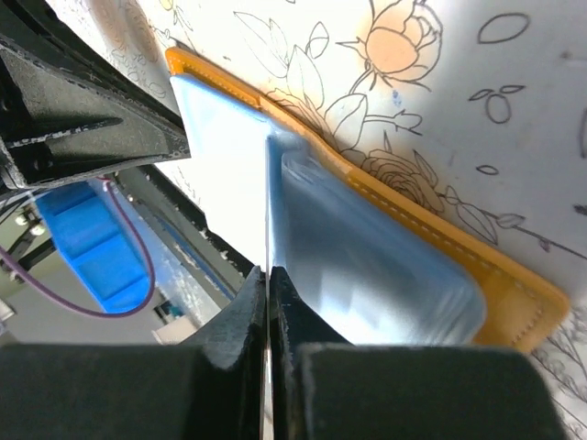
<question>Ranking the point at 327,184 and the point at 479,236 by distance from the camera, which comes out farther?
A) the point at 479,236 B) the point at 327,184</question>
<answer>B</answer>
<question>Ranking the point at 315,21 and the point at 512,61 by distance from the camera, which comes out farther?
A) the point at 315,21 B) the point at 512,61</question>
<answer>A</answer>
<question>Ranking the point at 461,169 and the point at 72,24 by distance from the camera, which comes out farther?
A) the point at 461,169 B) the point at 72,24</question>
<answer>B</answer>
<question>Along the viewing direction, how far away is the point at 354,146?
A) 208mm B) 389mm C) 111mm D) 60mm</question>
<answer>C</answer>
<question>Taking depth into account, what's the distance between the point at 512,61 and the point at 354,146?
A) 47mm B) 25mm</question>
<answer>A</answer>
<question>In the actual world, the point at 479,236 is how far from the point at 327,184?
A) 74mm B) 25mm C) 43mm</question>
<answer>C</answer>
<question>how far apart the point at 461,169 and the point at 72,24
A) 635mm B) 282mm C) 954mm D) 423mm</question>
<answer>B</answer>
